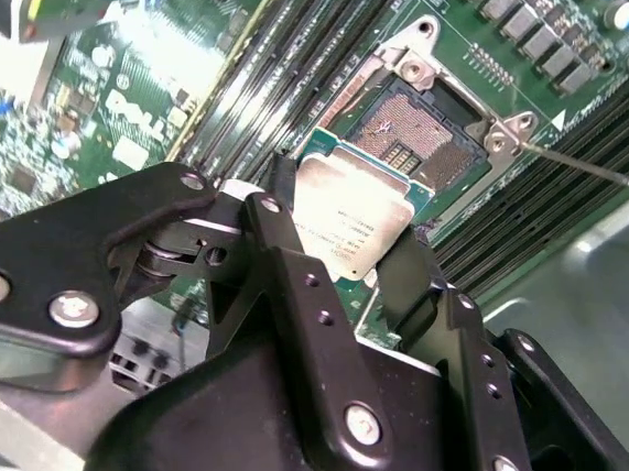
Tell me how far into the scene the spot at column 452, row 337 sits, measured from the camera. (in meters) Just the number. 0.101
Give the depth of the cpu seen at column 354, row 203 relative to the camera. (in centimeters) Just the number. 14.4
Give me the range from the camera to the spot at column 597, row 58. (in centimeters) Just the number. 16.1
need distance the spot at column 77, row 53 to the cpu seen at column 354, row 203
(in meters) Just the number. 0.126
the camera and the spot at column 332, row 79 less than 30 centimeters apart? yes
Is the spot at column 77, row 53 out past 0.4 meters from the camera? no
